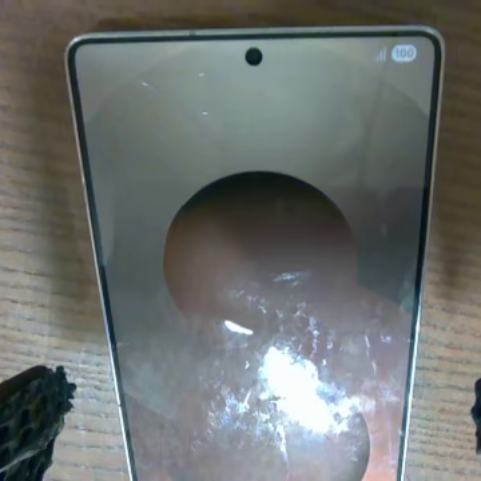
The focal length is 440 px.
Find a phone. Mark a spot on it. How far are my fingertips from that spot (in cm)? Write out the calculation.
Where the fingertips would meet: at (267, 395), depth ≈ 9.5 cm
Phone: at (258, 131), depth ≈ 9.2 cm
Ahead = object depth - fingertip depth = 9.2 - 9.5 = -0.3 cm
Right of the fingertips ≈ -0.2 cm
Down from the fingertips ≈ -5.7 cm
Total distance = sqrt(ahead^2 + right^2 + down^2) = sqrt((-0.3)^2 + (-0.2)^2 + (-5.7)^2) = 5.7 cm
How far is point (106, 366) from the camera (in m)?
0.12
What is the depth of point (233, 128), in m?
0.09
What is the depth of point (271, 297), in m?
0.10
